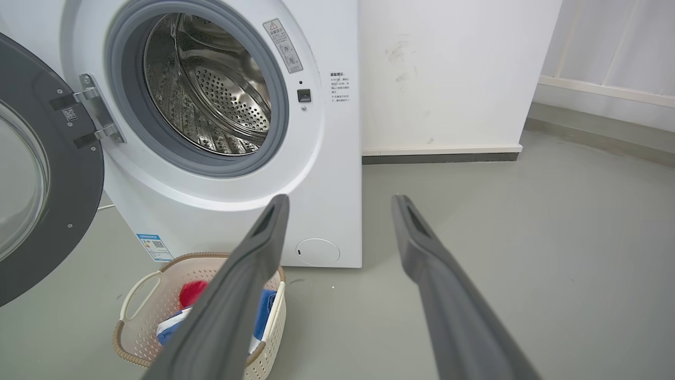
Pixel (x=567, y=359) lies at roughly 505 mm from the camera.
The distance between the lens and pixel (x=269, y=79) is 445 mm.
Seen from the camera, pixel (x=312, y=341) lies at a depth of 584 mm.
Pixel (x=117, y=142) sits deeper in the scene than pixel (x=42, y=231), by 106 mm.
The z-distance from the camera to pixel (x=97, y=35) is 433 mm.
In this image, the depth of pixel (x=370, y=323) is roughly 606 mm.
